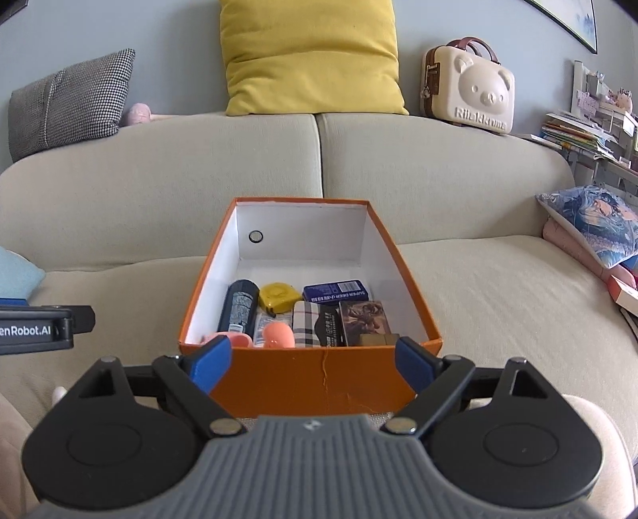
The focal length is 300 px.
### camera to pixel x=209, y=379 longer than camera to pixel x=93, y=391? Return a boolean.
true

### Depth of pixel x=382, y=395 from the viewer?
234 mm

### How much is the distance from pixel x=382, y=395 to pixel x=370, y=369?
38 mm

